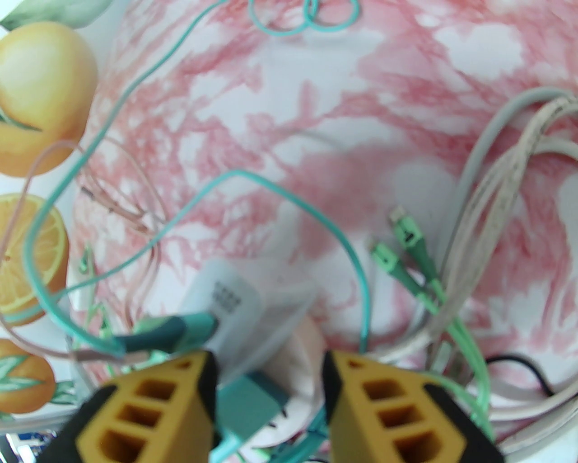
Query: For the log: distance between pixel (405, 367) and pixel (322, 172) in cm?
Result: 11.1
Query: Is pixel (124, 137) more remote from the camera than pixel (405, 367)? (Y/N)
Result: Y.
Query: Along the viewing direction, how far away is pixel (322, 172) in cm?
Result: 15.8
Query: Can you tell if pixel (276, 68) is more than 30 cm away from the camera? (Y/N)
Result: N.
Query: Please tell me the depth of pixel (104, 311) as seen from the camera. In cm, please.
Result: 32.7
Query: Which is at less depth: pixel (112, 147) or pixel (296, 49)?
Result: pixel (296, 49)
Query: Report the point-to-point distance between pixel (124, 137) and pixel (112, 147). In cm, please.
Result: 3.4
